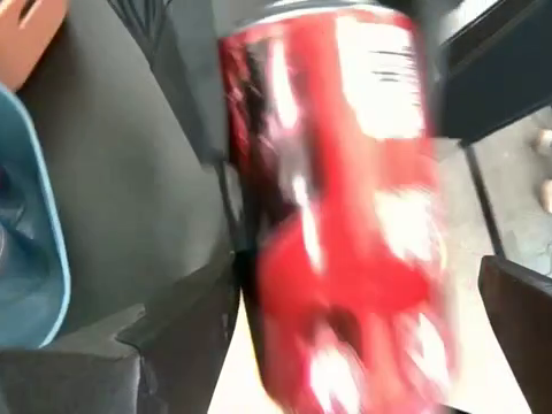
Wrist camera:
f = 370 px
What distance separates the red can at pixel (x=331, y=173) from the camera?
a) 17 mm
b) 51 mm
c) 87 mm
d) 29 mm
c
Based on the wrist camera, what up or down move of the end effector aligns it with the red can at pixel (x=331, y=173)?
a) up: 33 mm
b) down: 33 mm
a
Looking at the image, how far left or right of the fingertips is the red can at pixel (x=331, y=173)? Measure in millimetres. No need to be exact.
left: 9 mm
